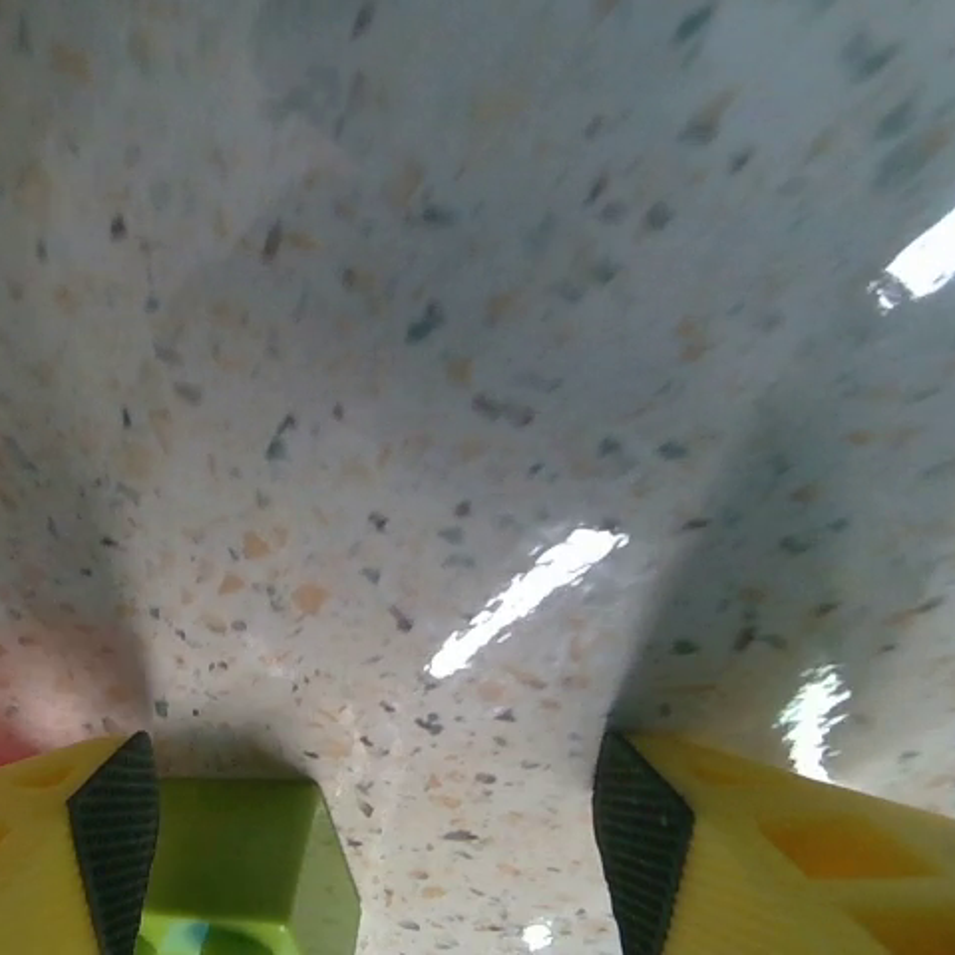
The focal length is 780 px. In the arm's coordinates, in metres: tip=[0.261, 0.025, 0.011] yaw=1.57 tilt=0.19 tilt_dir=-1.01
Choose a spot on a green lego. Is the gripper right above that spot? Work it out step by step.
Green lego: pixel (231, 870)
Where the gripper would land: (380, 743)
Offset right in the picture ≈ -0.016 m
Offset up in the picture ≈ -0.011 m
Picture right, in the arm's axes = (cos(yaw), sin(yaw)) = (cos(1.57), sin(1.57)) = (0.001, 1.000)
Picture up, in the arm's axes = (-sin(yaw), cos(yaw)) = (-1.000, 0.001)
Move = offset right · picture right + offset up · picture up = -0.016 · (0.001, 1.000) + (-0.011) · (-1.000, 0.001) = (0.011, -0.016) m
Target = tip + move = (0.261, 0.025) + (0.011, -0.016) = (0.272, 0.009) m
Length of the move = √(0.011² + (-0.016)²) = 0.019 m
Lined up (within 0.02 m)? 0.019 < 0.02, so yes
